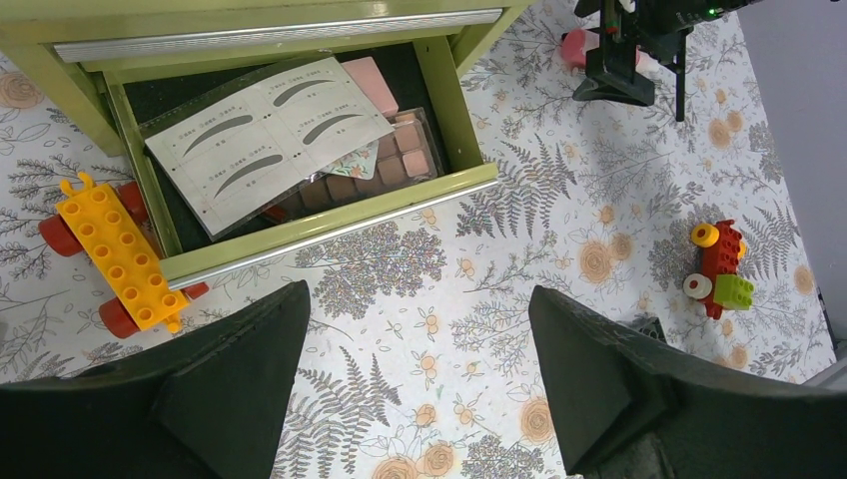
The lateral offset of the open drawer at (331, 225) from the gripper fingertips is 0.061 metres left.
The palette at (402, 155) lies roughly 0.216 metres from the fingertips.
The Euclidean distance from the gripper fingertips to the block car at (115, 254) is 0.233 metres.
In the gripper's forward direction, the gap from the tips to the card at (265, 125) measures 0.174 metres.
The horizontal offset in the image from the tool tip to the card at (265, 125) is 0.110 metres left.
Measured along the approach axis, the fingertips are short of the open drawer at (331, 225) by 0.113 metres.
